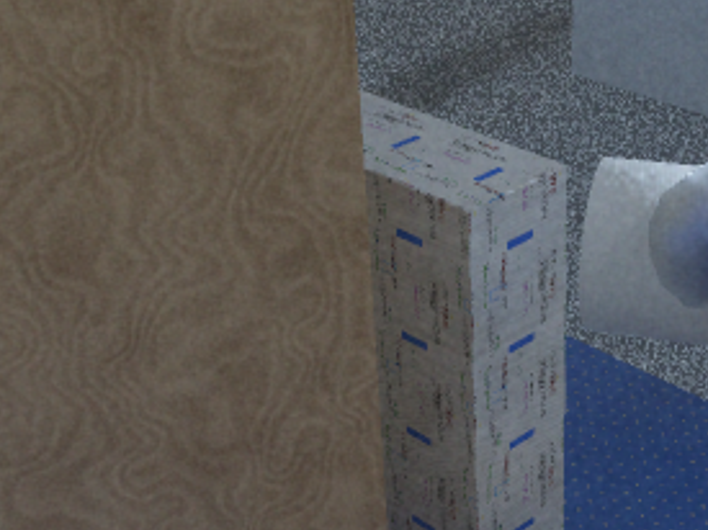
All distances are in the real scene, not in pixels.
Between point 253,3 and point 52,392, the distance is 11.9cm.
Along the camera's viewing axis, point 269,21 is 37.9cm out.
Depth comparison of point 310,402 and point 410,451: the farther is point 410,451.
